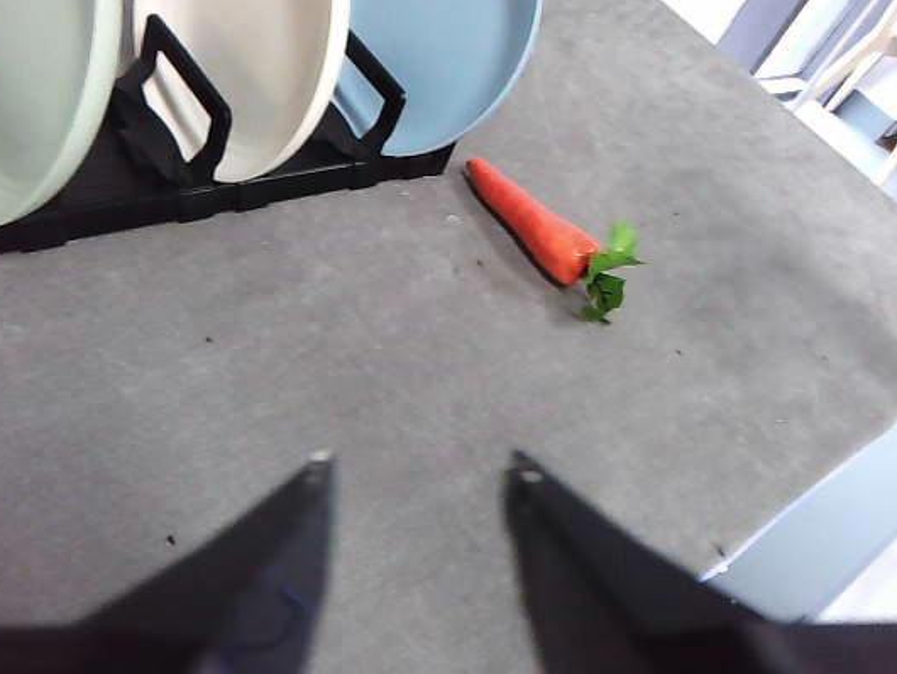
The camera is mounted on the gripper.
In the tool frame, the up-or-down offset from the tool line to the plate at (12, 0) is 8.9cm up.
The lateral move that lines the hand up with the plate at (12, 0) is 21.8cm to the left.
Projected onto the approach axis, the distance from the fingertips to the rack at (132, 182) comes to 37.0cm.
For the fingers to line up with the rack at (132, 182), the hand should shift 18.2cm to the left.
The axial distance from the jaws to the plate at (12, 0) is 33.1cm.
